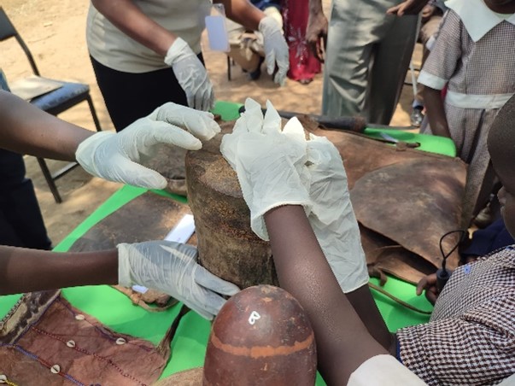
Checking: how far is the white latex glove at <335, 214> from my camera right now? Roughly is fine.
0.87 metres
